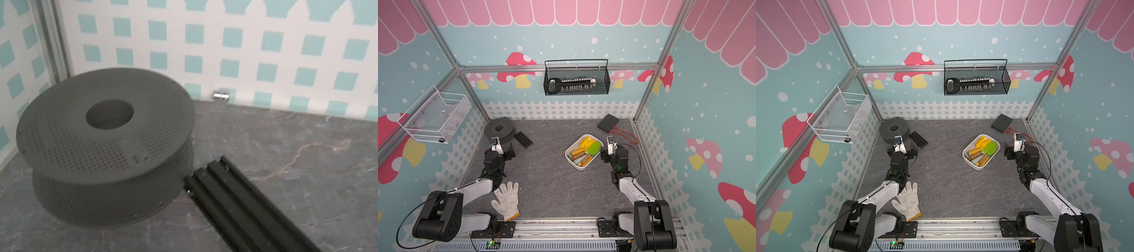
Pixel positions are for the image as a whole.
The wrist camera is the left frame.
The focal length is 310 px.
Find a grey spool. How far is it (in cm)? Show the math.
Position in the image: (105, 144)
Opposite edges: (30, 167), (194, 125)
Apparent span = sqrt((194 - 30)**2 + (167 - 125)**2) = 169 px
Physical span ~ 16.6 cm
Depth = focal length * physical span / apparent span = 310 * 16.6 / 169 = 30.4 cm
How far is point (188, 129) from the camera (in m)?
0.34
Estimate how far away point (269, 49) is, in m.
0.48
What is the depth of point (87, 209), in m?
0.33
